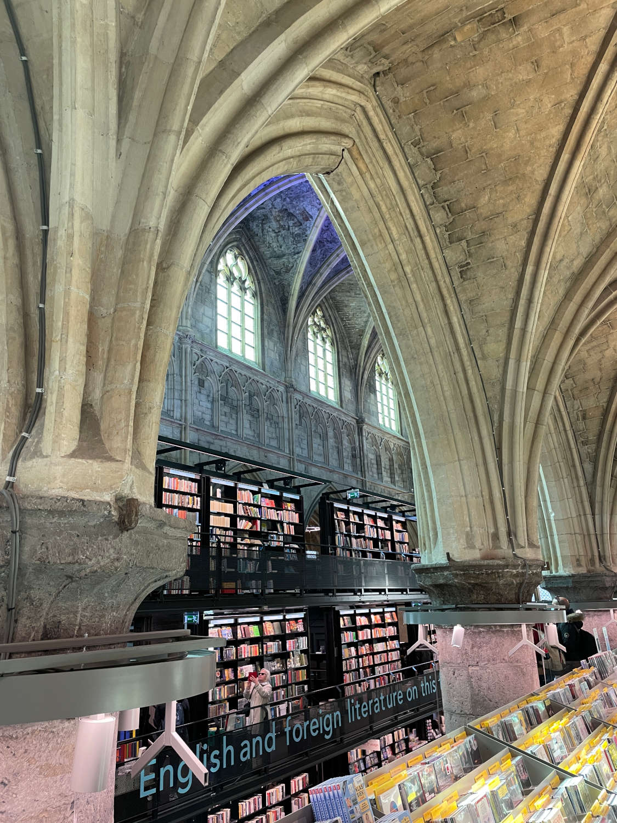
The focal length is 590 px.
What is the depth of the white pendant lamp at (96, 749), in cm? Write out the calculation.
Opposite edges: (98, 714), (88, 794)
Real size ≈ 24.7 cm
Size in pixels = sqrt((98 - 88)^2 + (794 - 714)^2) = 81 px
Depth = focal length * real size / size in pixels = 590 * 24.7 / 81 = 179.9 cm
